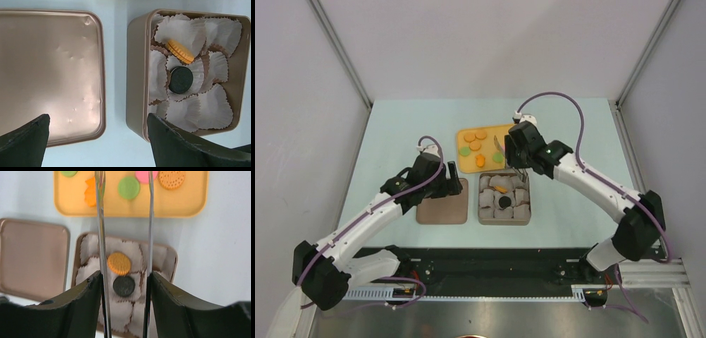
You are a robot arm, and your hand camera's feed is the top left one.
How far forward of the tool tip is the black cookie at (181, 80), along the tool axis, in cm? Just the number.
13.4
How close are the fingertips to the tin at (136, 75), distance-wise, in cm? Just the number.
13.3
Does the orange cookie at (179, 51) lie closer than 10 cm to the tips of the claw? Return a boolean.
false
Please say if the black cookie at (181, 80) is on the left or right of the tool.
right
